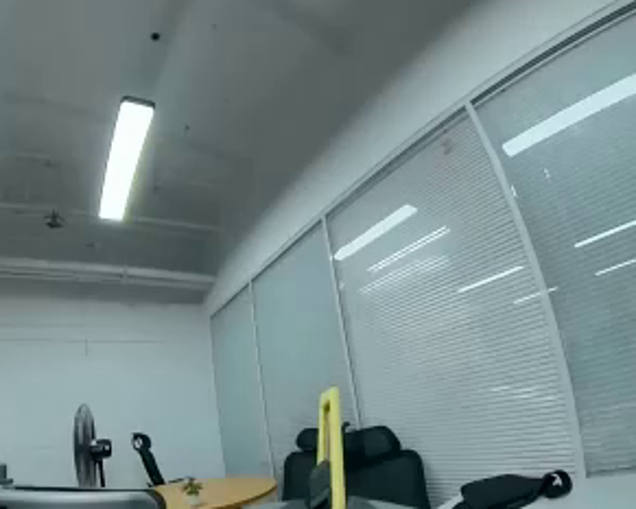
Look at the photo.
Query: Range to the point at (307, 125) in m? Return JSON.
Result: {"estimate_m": 2.48}
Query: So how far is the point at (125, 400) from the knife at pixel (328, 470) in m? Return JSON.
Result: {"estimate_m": 3.53}
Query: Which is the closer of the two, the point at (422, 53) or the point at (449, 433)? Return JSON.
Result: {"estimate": "point at (449, 433)"}
